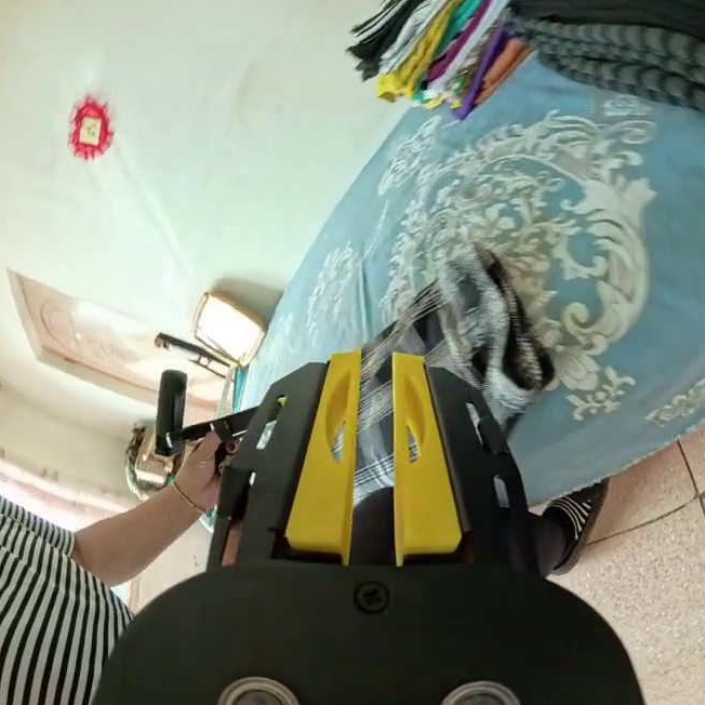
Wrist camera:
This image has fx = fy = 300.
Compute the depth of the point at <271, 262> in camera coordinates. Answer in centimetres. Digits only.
166.8
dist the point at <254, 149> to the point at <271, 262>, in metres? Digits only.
0.642
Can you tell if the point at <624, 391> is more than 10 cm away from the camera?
yes
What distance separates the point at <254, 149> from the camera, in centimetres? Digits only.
116.0
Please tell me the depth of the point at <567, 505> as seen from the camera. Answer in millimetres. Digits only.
664
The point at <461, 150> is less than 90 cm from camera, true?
yes
